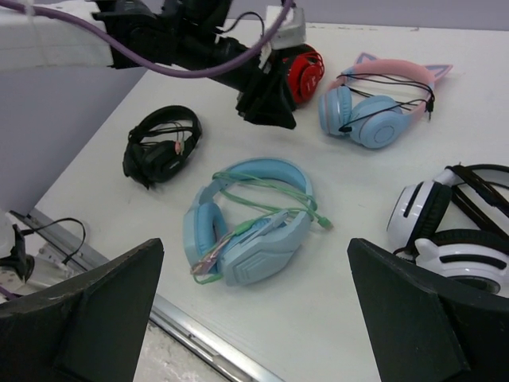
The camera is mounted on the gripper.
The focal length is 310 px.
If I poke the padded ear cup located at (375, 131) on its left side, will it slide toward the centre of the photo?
No

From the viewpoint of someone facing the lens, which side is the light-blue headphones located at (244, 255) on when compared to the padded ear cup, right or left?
Right

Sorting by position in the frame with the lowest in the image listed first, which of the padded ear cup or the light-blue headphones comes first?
The light-blue headphones

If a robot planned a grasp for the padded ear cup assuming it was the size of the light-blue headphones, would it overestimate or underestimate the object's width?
Overestimate

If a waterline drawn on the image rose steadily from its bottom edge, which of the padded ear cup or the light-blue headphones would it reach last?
The padded ear cup

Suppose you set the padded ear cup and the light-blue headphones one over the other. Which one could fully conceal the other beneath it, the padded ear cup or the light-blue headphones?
The light-blue headphones

